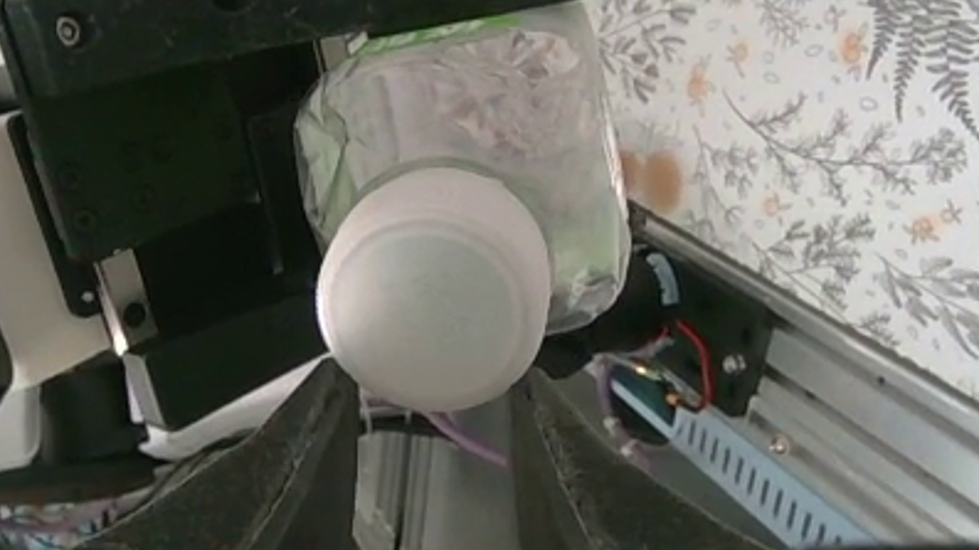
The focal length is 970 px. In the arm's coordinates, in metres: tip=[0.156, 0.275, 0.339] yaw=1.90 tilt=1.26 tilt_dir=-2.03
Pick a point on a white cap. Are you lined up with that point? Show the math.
White cap: at (435, 282)
Spot straight below the gripper: right of the image
Gap right in the image ≈ 0.017 m (measured in the arm's xy plane; from this camera angle, the point appears left of the landing spot)
Gap up in the image ≈ 0.018 m
Image right, in the arm's axes = (cos(yaw), sin(yaw)) = (cos(1.90), sin(1.90)) = (-0.323, 0.946)
Image up, in the arm's axes = (-sin(yaw), cos(yaw)) = (-0.946, -0.323)
Move = gap right × image right + gap up × image up = 0.017 × (-0.323, 0.946) + 0.018 × (-0.946, -0.323) = (-0.023, 0.010) m
New position = tip + move = (0.156, 0.275) + (-0.023, 0.010) = (0.133, 0.285) m
Distance to move = √((-0.023)² + 0.010²) = 0.025 m
Lined up (within 0.02 m)? 0.025 ≥ 0.02, so no
